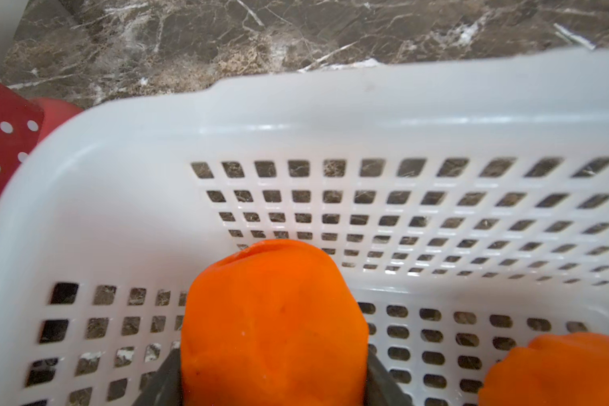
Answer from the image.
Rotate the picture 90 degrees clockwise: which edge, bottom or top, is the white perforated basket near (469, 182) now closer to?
Bottom
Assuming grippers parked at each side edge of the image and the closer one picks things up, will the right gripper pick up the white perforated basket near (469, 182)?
Yes
